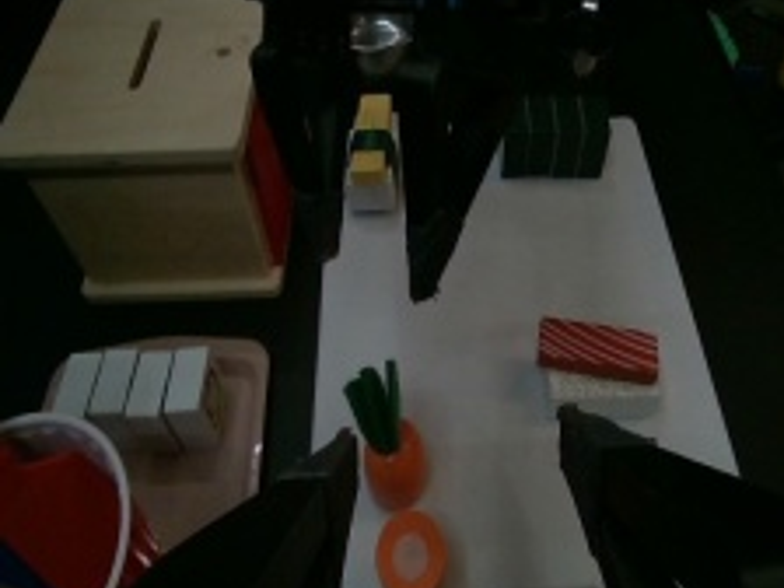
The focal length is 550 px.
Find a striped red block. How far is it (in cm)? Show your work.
Location: (568, 344)
Opposite edges: (541, 342), (655, 359)
Size in pixels = √((655 - 541)² + (359 - 342)²) = 115 px
Physical size ≈ 7.1 cm
Depth = focal length · physical size / size in pixels = 550 · 7.1 / 115 = 34.0 cm
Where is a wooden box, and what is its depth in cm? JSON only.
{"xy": [134, 120], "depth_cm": 33.7}
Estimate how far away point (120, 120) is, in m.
0.337
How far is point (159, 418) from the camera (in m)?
0.329
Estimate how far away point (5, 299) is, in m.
0.412
